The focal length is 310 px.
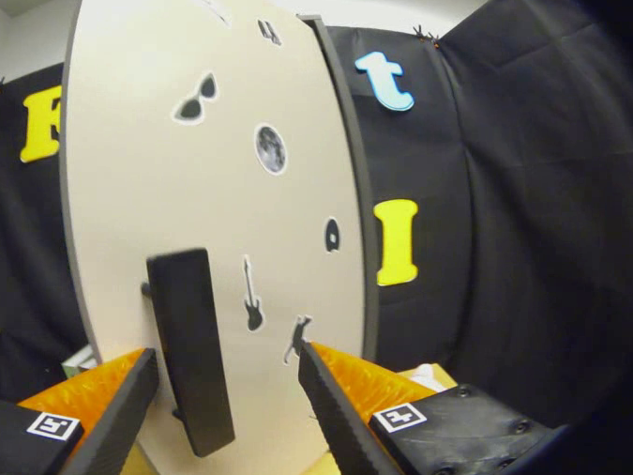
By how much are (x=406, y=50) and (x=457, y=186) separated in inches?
25.00

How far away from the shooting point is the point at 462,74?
3.118ft

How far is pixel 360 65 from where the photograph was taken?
37.33 inches

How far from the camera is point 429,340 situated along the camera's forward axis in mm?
1091

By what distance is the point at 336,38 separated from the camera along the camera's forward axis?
36.71 inches

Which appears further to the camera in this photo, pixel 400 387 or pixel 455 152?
pixel 455 152

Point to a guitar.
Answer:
(251, 301)

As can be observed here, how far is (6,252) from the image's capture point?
0.637 meters

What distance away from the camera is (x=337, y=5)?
0.939 meters

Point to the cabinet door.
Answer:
[179,182]

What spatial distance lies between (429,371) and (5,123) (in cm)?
181.5

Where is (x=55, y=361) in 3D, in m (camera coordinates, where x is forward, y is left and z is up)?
(0.694, 0.844, -0.532)

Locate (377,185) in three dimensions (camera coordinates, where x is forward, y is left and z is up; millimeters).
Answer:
(986, -206, 188)

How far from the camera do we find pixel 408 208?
1014mm

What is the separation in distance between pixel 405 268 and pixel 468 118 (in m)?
0.674

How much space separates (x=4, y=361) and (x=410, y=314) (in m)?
1.488

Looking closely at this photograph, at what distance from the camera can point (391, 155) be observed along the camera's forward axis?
0.990 meters

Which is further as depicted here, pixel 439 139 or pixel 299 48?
pixel 439 139

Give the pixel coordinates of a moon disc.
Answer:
[269,147]

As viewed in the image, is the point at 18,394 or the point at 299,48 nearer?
the point at 299,48
